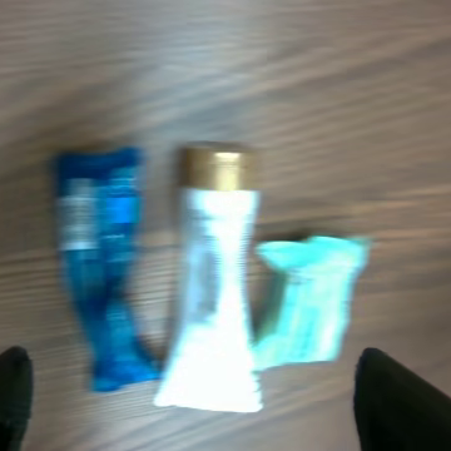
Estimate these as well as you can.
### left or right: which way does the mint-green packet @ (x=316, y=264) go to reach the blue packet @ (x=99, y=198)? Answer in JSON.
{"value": "left"}

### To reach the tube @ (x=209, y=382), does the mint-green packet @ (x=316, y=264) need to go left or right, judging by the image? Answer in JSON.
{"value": "left"}

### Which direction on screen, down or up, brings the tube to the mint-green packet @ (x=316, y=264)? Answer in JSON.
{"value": "up"}

